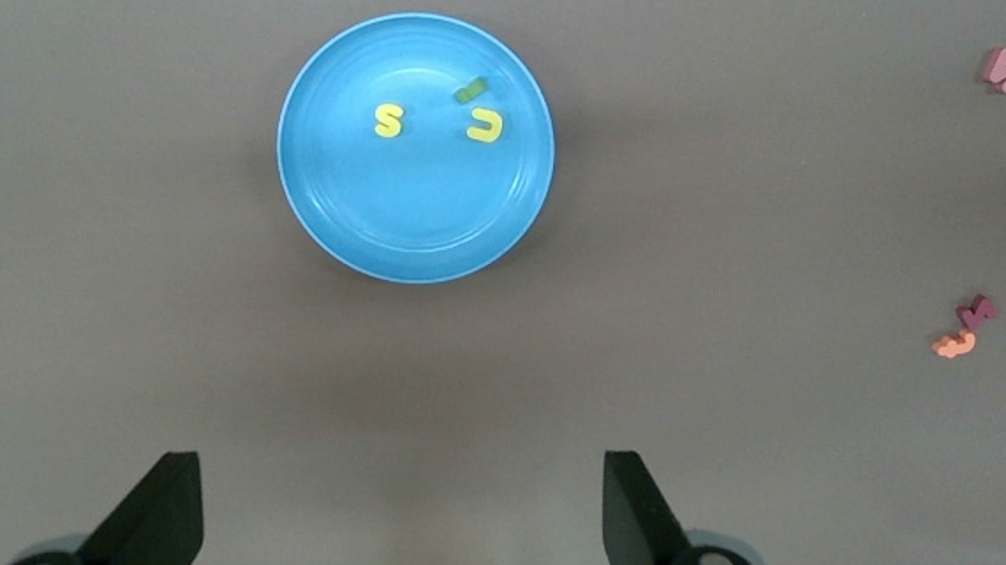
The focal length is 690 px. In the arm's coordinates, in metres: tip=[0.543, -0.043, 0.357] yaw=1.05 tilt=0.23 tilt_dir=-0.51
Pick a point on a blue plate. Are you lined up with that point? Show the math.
Blue plate: pixel (409, 220)
Spot straight below the gripper: (431, 139)
Error right in the image ≈ -0.018 m
Error up in the image ≈ -0.061 m
Image right, in the arm's axes = (cos(yaw), sin(yaw)) = (cos(1.05), sin(1.05)) = (0.498, 0.867)
Image up, in the arm's axes = (-sin(yaw), cos(yaw)) = (-0.867, 0.498)
Move = error right × image right + error up × image up = -0.018 × (0.498, 0.867) + (-0.061) × (-0.867, 0.498) = (0.044, -0.046) m
New position = tip + move = (0.543, -0.043) + (0.044, -0.046) = (0.587, -0.089) m
Distance to move = √(0.044² + (-0.046)²) = 0.064 m
Lined up (within 0.02 m)? 0.064 ≥ 0.02, so no
